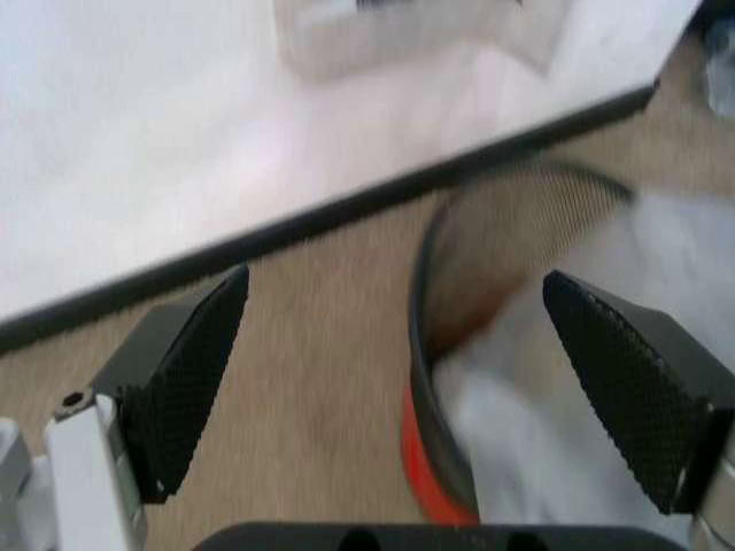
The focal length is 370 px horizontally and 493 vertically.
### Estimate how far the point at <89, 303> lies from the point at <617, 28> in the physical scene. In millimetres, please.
~813 millimetres

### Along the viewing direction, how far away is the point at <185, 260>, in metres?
~0.517 metres

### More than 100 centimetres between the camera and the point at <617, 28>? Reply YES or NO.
NO

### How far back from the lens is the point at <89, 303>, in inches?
~19.6 inches

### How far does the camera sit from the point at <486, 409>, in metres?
~0.234 metres

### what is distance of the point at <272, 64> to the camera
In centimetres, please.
~38.7 centimetres

